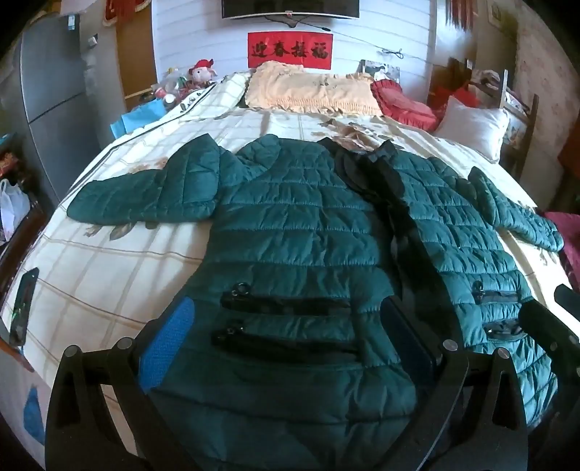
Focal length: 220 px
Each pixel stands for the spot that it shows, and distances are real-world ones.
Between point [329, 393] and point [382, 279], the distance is 11.3 cm.
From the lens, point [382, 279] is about 19.3 cm away.
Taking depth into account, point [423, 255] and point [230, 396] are 23.6 cm apart.
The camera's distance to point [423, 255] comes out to 21.9 cm.
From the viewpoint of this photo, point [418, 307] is 17.4 cm away.
